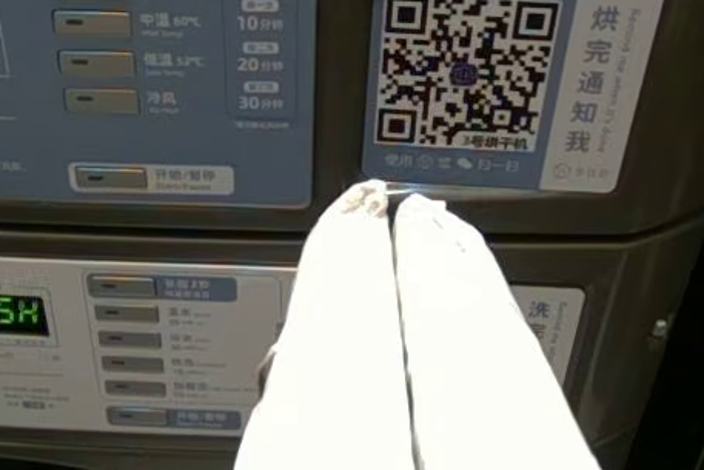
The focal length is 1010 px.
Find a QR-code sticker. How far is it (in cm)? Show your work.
Pixel: (464, 45)
Edges: (381, 66), (550, 77)
Size in the image = √((550 - 381)² + (77 - 66)²) = 169 px
Real size ≈ 6.2 cm
Distance = focal length · real size / size in the image = 1010 · 6.2 / 169 = 37.1 cm
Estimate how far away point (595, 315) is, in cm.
44.3
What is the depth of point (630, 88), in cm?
37.0
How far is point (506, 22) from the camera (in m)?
0.354
